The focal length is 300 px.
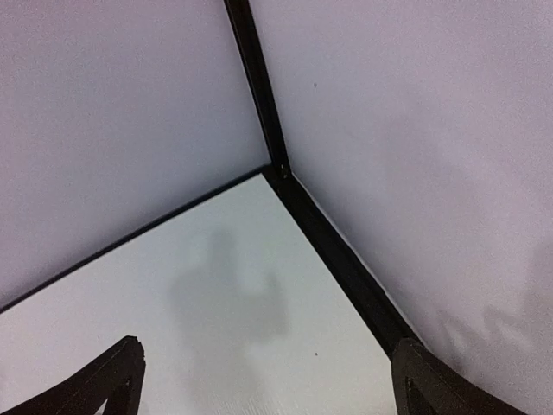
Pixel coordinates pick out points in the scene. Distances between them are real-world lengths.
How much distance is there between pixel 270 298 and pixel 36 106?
0.460 metres

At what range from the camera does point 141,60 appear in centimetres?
37.4

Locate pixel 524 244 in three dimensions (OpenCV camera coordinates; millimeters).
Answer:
(156, 22, 132)

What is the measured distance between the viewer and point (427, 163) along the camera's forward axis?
0.201 meters

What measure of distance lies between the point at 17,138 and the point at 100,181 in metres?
0.172

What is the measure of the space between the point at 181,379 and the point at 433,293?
33.9 centimetres

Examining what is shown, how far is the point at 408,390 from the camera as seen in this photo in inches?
3.13

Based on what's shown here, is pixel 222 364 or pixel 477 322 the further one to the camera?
pixel 222 364

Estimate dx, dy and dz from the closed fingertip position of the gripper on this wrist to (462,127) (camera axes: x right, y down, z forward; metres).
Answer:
(0.119, -0.101, 0.057)

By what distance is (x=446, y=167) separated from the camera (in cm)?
18.2

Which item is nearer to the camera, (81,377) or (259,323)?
(81,377)

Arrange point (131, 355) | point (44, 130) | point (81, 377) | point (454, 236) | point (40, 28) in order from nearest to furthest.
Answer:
point (81, 377) < point (131, 355) < point (454, 236) < point (40, 28) < point (44, 130)

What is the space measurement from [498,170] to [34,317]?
76.2 cm

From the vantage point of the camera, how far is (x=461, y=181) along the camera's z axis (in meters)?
0.172

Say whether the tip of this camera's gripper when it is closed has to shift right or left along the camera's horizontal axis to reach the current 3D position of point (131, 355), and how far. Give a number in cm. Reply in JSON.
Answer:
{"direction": "left", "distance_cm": 4.7}

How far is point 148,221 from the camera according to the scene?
57.7 centimetres

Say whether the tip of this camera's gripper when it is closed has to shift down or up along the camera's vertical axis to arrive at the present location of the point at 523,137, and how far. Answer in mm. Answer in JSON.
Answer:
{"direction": "up", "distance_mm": 88}

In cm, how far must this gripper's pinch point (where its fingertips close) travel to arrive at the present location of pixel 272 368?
29.3

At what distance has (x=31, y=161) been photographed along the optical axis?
38.3cm

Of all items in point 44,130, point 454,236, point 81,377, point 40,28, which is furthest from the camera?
point 44,130

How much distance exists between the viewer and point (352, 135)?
0.293 meters

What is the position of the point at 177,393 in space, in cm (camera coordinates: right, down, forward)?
(-12.5, 25.6, 33.9)

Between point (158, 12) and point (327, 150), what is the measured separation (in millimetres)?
311

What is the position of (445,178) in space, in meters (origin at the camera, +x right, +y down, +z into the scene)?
(0.128, -0.021, 0.187)

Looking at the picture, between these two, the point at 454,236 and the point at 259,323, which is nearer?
the point at 454,236

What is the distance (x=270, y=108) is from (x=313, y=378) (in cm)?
42.5

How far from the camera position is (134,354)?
0.086m
